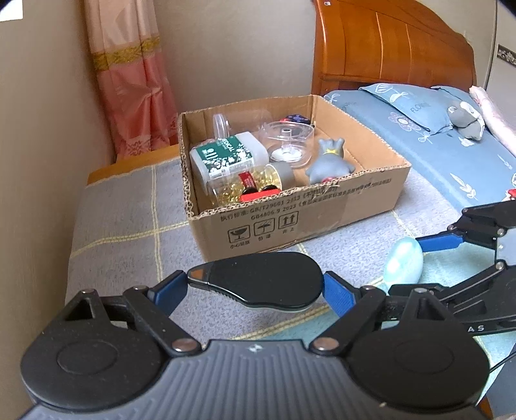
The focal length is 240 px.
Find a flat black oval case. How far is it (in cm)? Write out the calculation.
Location: (263, 279)
Edges: (188, 281), (322, 281)
Apparent size = 322 - 188 = 134 px
True size ≈ 8.1 cm
Depth = focal length * true size / apparent size = 240 * 8.1 / 134 = 14.5 cm
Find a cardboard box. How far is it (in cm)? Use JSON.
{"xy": [290, 220], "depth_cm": 22.5}
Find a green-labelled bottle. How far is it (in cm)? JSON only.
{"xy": [225, 157], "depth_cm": 26.7}
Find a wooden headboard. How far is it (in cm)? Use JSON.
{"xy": [387, 48], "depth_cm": 86.8}
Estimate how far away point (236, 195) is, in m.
0.23
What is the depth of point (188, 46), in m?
0.80
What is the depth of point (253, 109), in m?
0.38
